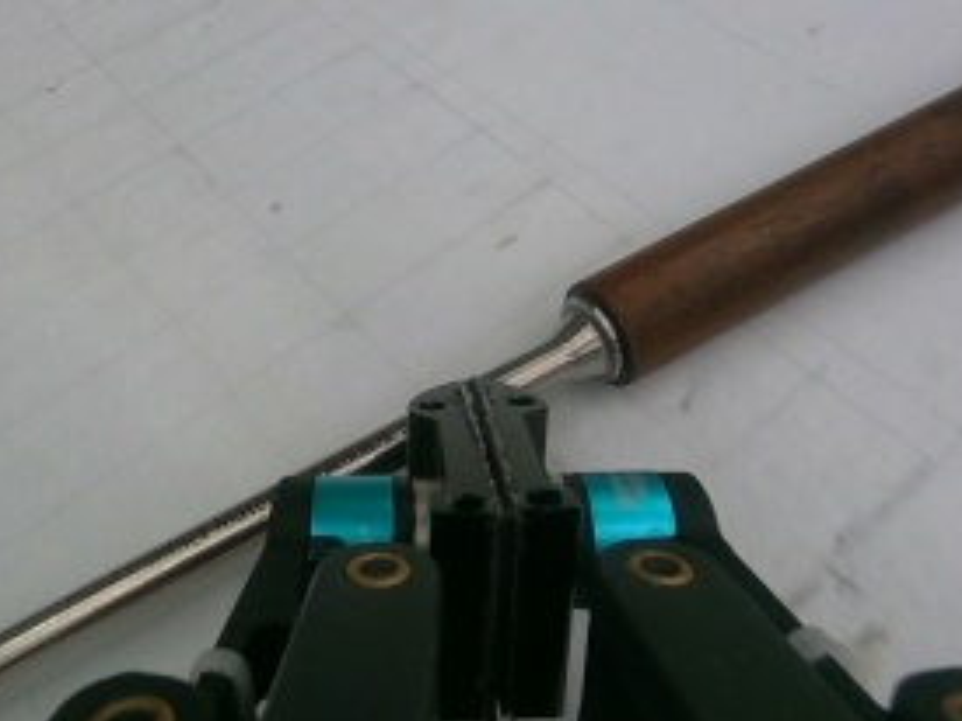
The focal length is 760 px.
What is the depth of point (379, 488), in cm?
8.4
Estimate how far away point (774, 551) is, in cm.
10.1
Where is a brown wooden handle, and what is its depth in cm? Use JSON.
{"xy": [718, 271], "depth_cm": 11.6}
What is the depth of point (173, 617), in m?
0.104
